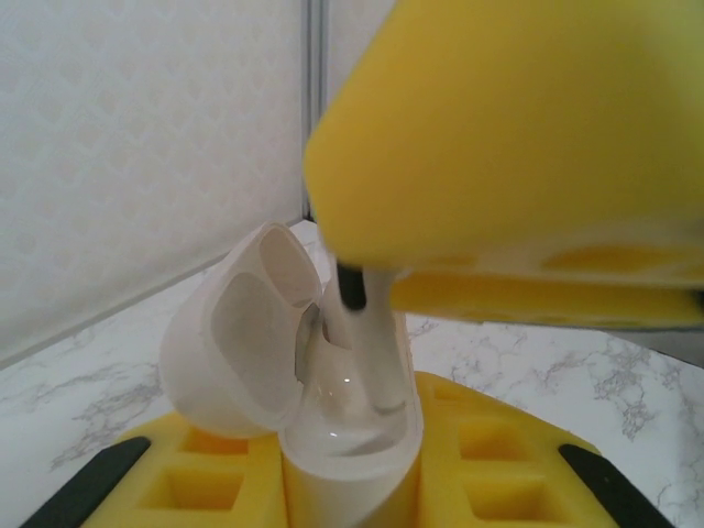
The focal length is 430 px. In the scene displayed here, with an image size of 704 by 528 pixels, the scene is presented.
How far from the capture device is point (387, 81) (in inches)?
1.54

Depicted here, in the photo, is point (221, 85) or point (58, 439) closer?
point (58, 439)

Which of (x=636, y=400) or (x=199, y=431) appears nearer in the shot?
(x=199, y=431)

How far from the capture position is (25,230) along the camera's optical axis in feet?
1.602

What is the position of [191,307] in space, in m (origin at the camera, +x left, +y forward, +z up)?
(0.022, 0.060, -0.006)

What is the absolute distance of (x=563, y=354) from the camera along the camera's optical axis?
0.558 meters

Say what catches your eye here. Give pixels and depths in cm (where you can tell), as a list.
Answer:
- bud [372,352]
- case [353,440]: 6.3 cm

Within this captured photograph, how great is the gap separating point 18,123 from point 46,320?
246mm

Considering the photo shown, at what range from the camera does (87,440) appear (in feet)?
1.354

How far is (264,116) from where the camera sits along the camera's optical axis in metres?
0.732

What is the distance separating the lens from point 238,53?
0.642 meters

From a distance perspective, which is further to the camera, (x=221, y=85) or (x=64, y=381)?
(x=221, y=85)

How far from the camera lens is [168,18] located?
53.7 centimetres

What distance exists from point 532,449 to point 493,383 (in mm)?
484

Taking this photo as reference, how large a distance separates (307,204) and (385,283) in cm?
87.4

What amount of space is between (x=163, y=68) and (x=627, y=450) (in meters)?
0.702

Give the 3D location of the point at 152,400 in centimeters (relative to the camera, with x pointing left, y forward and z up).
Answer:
(21.2, 45.6, -14.8)

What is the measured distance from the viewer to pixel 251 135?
721 millimetres
